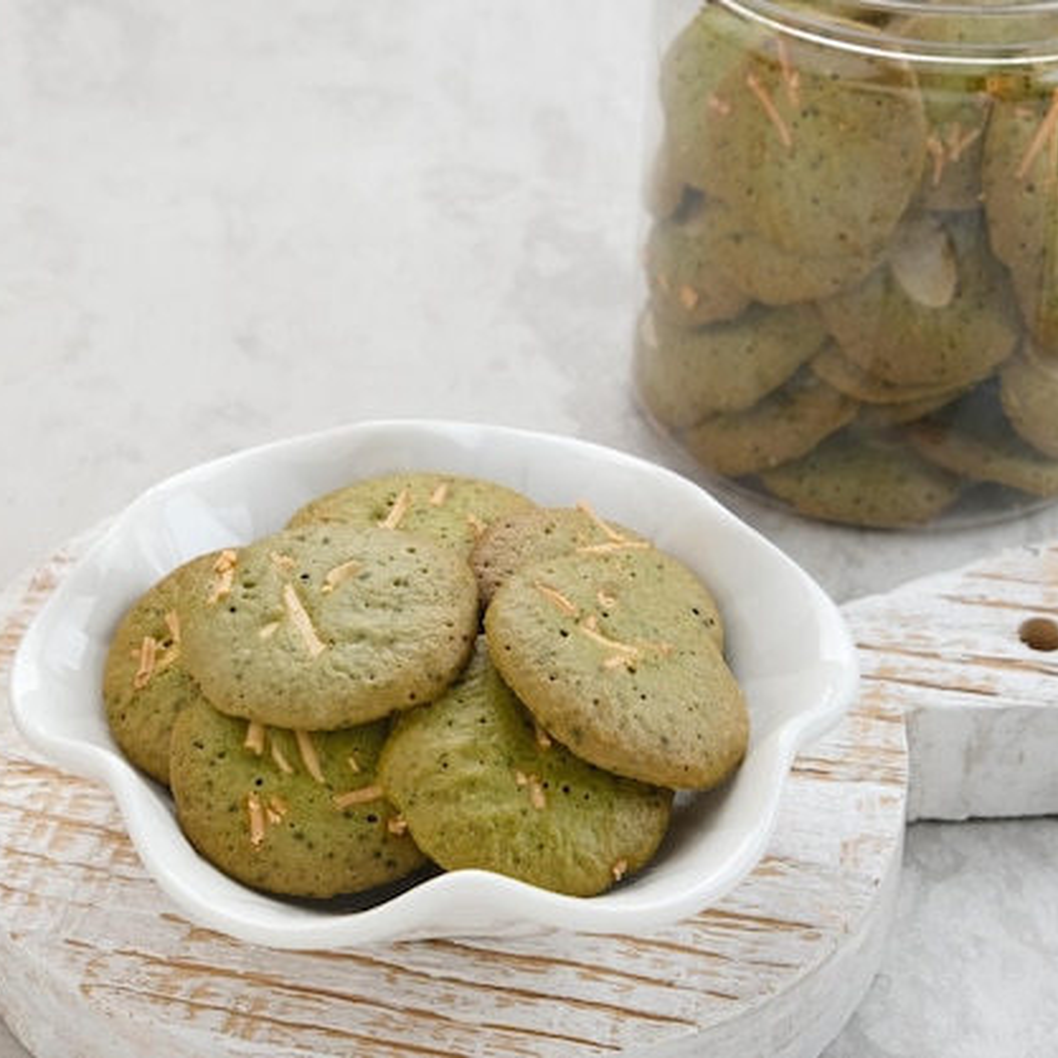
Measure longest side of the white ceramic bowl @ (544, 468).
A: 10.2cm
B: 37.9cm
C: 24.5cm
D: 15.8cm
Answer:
D
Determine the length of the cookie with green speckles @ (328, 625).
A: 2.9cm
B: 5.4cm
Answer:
B
